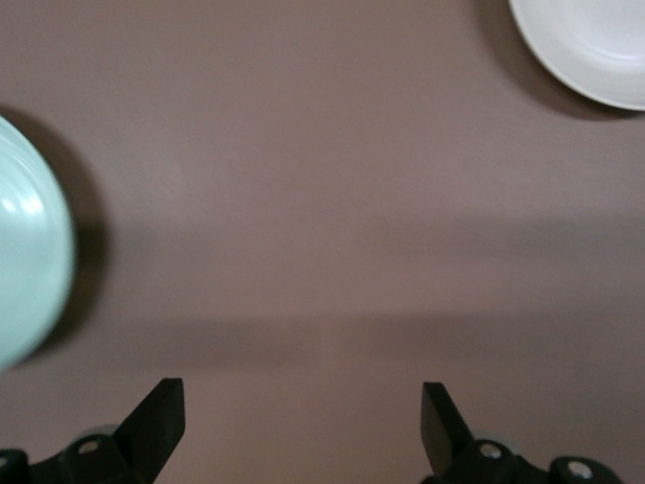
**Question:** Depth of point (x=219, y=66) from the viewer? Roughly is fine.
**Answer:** Looks like 29 centimetres.

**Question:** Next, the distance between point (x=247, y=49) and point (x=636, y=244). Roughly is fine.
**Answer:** Looks like 31 centimetres.

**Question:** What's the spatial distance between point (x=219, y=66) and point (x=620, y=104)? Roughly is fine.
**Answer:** About 27 centimetres apart.

